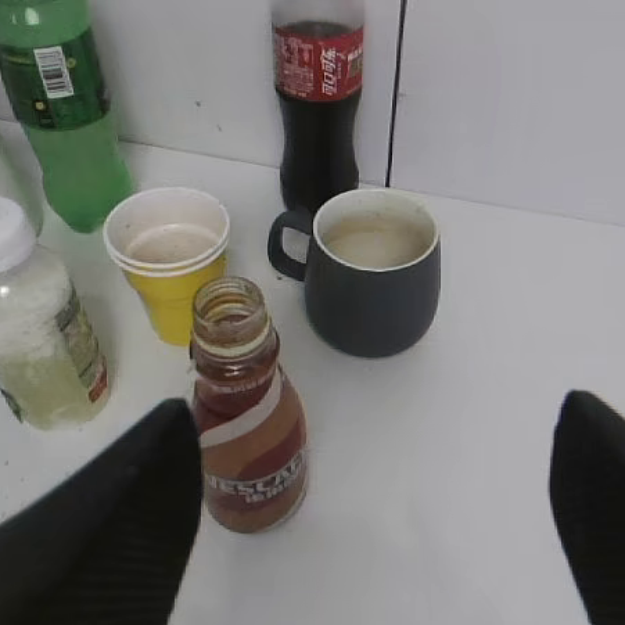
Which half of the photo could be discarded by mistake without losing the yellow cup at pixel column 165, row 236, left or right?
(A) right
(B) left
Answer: (A) right
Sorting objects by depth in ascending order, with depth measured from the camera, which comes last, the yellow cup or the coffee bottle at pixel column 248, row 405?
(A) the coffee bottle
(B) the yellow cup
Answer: (B) the yellow cup
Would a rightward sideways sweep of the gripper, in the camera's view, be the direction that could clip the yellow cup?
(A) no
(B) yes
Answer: (A) no
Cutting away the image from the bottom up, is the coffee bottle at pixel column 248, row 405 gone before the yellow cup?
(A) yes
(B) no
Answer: (A) yes
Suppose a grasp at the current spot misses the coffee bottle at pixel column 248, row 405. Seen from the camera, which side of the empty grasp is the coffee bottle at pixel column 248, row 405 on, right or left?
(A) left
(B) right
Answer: (A) left
